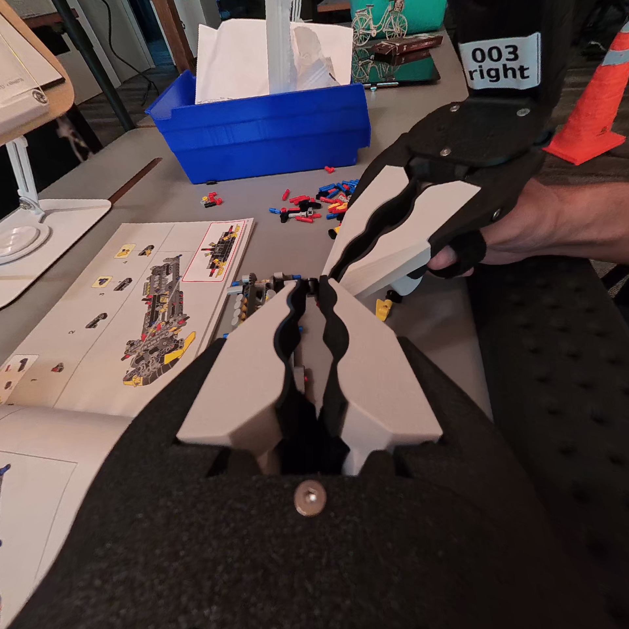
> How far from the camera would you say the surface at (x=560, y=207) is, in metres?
Roughly 0.170 m
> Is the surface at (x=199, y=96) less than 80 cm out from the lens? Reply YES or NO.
YES
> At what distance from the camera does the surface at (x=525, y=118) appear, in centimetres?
Roughly 14.2 cm
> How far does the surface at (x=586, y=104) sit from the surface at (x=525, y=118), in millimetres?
Roughly 2153 mm
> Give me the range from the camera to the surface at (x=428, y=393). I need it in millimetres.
Roughly 75 mm
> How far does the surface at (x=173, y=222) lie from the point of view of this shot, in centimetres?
Roughly 36.1 cm
